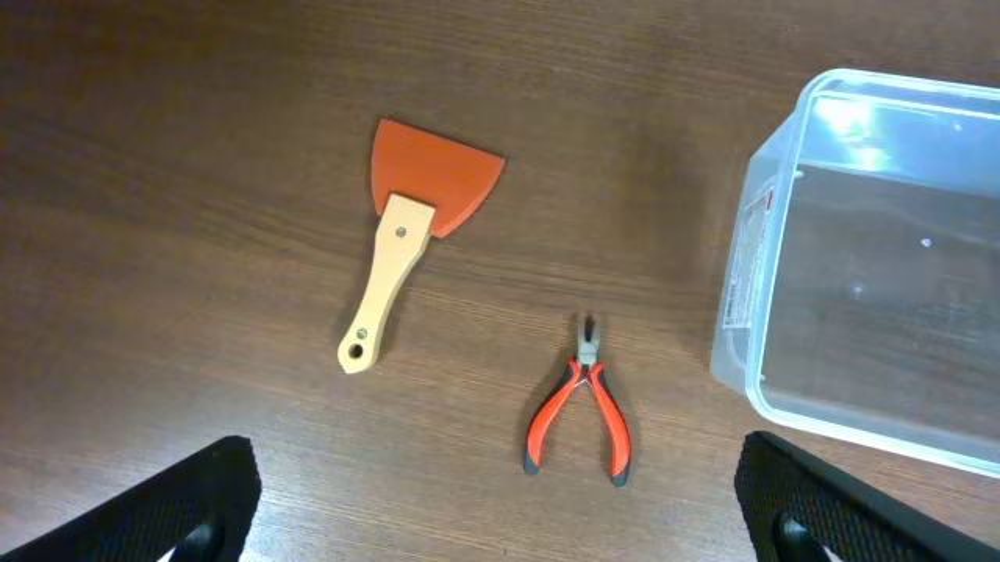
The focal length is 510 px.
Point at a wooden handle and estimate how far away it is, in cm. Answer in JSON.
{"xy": [403, 227], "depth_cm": 35.8}
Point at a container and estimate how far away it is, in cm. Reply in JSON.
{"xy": [855, 350], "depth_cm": 33.8}
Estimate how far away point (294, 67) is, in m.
0.394
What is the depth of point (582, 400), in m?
0.351
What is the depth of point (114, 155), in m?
0.401
